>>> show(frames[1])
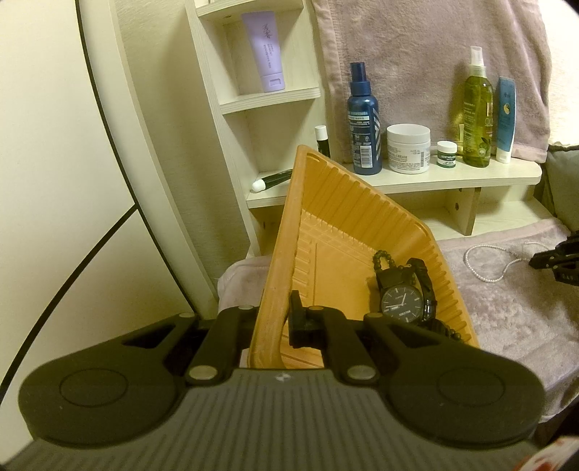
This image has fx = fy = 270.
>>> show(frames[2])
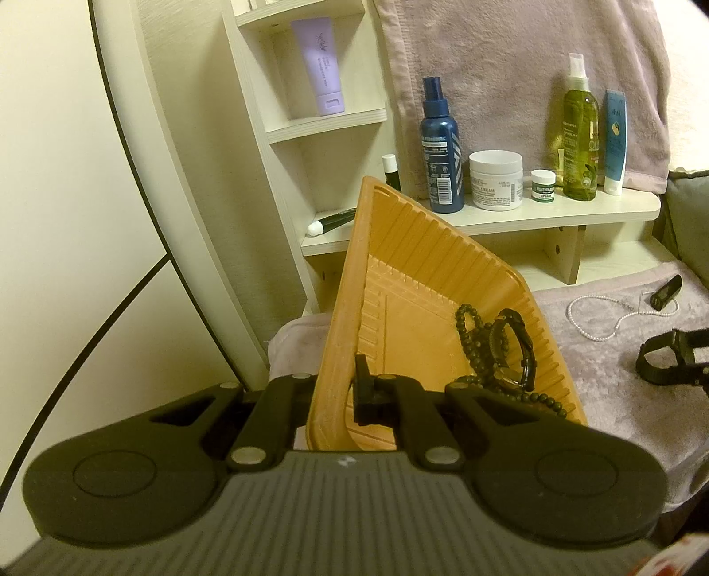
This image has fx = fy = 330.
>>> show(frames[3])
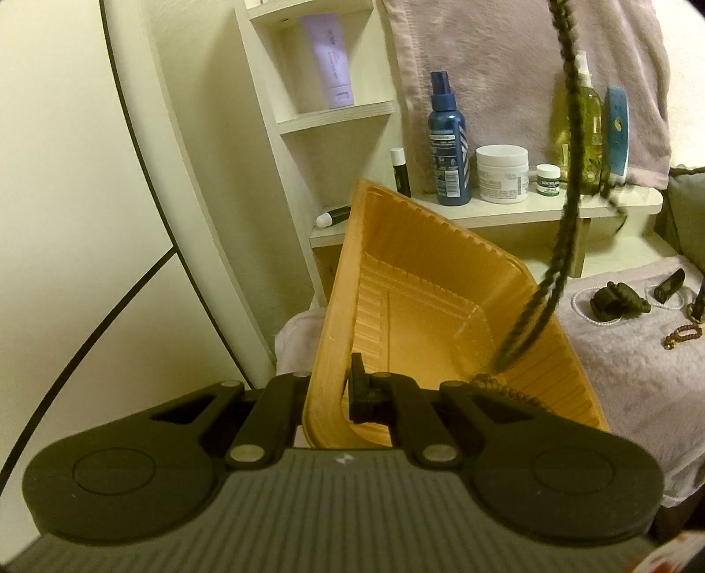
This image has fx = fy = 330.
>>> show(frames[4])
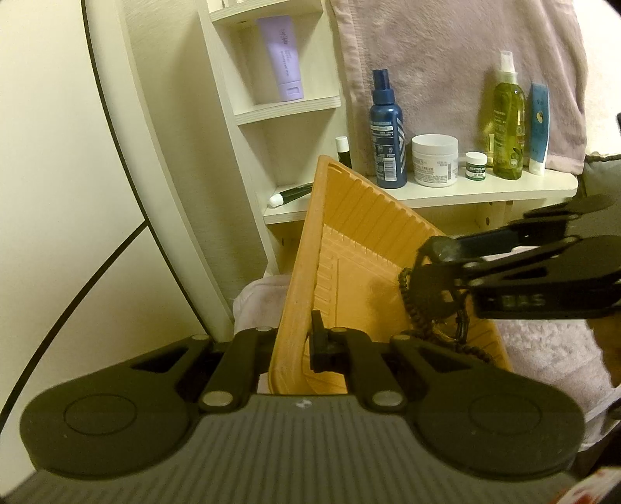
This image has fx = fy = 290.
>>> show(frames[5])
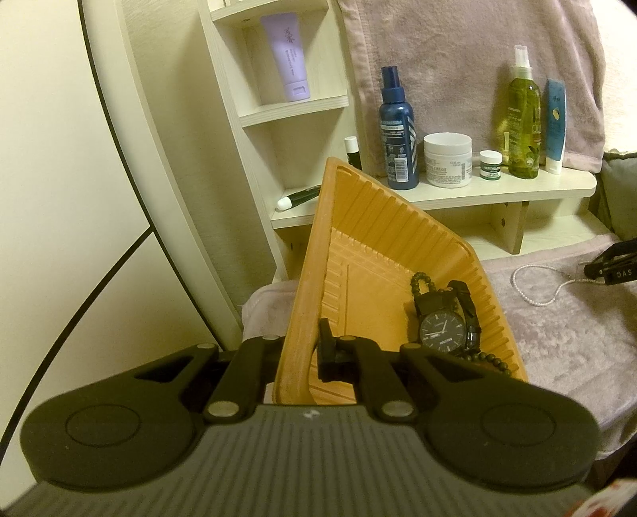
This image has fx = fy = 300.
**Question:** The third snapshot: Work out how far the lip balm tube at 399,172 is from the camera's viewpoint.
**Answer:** 13.8 inches.

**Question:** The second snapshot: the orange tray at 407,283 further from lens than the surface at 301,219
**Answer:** No.

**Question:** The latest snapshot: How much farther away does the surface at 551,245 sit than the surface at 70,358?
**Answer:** 3.8 inches.

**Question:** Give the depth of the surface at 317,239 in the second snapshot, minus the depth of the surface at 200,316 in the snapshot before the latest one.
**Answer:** -8.0 inches.

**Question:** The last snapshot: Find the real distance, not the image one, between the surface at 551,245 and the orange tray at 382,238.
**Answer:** 11.2 inches.

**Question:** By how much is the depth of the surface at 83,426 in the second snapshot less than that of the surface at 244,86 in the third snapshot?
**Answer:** 4.5 inches.

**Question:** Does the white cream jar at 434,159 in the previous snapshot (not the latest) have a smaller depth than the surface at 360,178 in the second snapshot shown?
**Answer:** Yes.

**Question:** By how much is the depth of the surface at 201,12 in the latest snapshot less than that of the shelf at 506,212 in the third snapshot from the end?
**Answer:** 4.1 inches.

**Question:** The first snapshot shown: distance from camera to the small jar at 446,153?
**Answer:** 12.5 inches.

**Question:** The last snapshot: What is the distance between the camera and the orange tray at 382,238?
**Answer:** 12.5 inches.

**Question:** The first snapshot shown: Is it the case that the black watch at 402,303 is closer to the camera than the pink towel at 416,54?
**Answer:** Yes.

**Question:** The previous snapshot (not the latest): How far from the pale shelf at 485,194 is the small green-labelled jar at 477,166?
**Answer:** 1.8 inches.

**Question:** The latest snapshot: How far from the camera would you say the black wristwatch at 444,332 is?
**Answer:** 8.8 inches.

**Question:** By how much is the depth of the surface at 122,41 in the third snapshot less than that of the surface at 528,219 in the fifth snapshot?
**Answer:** 5.2 inches.

